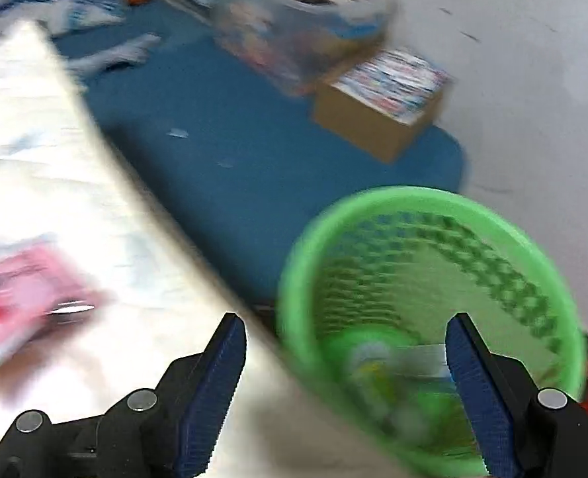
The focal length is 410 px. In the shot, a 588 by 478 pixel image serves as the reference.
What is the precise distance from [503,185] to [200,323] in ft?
2.869

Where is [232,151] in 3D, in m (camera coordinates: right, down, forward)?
(-0.122, -0.168, 0.775)

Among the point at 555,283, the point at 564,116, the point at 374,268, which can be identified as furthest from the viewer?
the point at 564,116

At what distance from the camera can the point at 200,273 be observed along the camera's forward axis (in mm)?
268

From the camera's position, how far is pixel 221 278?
0.618 m

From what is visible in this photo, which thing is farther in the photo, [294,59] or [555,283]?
[294,59]

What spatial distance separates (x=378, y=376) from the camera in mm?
394

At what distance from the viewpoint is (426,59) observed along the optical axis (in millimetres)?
881

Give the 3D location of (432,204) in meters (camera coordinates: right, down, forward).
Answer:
(0.135, -0.033, 0.381)

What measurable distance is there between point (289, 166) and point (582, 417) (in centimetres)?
73.7

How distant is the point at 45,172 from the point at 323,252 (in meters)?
0.246

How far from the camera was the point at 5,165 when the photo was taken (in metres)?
0.288

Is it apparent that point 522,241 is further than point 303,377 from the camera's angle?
Yes

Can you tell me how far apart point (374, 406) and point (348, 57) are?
772mm

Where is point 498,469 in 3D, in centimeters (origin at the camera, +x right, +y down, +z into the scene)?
(4.0, 4.9, 6.7)

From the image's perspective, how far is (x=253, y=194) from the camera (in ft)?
2.367

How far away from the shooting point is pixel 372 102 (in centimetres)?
78.6

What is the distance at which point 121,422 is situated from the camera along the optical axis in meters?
0.071

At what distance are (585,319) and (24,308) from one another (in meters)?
1.135

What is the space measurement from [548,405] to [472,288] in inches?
15.19

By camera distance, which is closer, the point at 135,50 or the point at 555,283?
the point at 555,283

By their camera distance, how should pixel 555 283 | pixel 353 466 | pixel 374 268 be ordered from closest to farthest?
pixel 353 466 → pixel 555 283 → pixel 374 268

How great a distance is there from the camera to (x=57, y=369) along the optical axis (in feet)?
0.671
